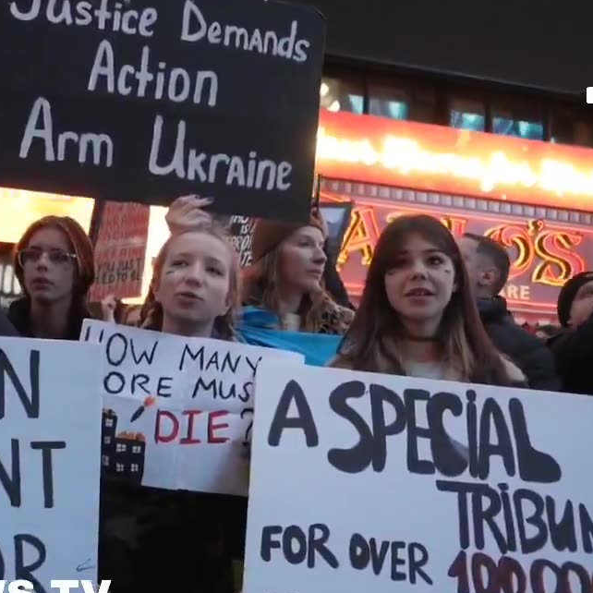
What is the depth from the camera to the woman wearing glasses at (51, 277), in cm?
318.2
